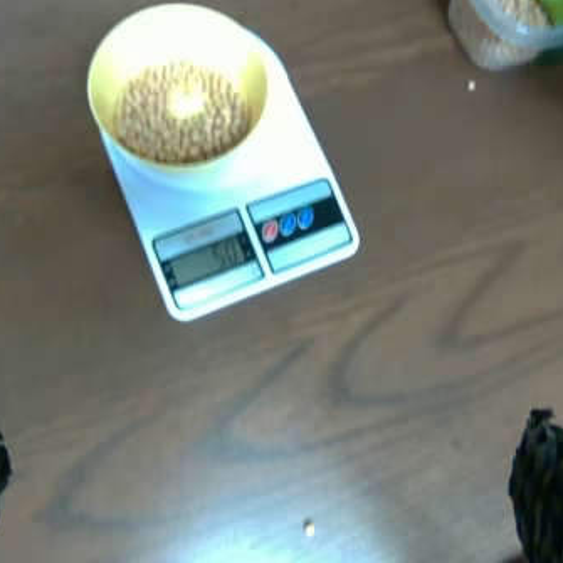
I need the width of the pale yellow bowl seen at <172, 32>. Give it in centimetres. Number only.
11.9
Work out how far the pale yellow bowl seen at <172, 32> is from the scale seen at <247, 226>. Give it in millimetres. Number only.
145
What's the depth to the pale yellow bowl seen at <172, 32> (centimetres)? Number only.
38.0
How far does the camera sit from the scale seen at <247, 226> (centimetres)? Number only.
40.3
